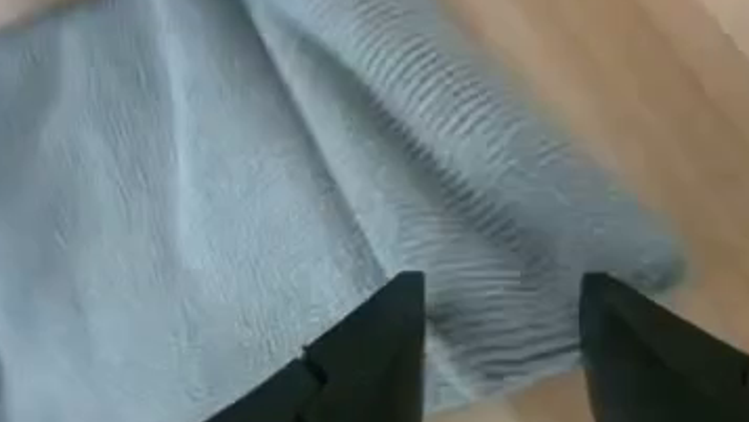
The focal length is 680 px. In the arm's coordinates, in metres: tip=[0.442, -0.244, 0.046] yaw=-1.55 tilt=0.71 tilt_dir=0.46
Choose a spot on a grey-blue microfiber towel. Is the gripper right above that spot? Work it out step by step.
Grey-blue microfiber towel: pixel (238, 141)
Spot straight below the gripper: (536, 312)
Offset right in the image ≈ -0.073 m
Offset up in the image ≈ 0.045 m
Image right, in the arm's axes = (cos(yaw), sin(yaw)) = (cos(-1.55), sin(-1.55)) = (0.021, -1.000)
Image up, in the arm's axes = (-sin(yaw), cos(yaw)) = (1.000, 0.021)
Move = offset right × image right + offset up × image up = -0.073 × (0.021, -1.000) + 0.045 × (1.000, 0.021) = (0.043, 0.074) m
Target = tip + move = (0.442, -0.244) + (0.043, 0.074) = (0.485, -0.170) m
Length of the move = √(0.043² + 0.074²) = 0.086 m
Lined up (within 0.02 m)? 0.086 ≥ 0.02, so no
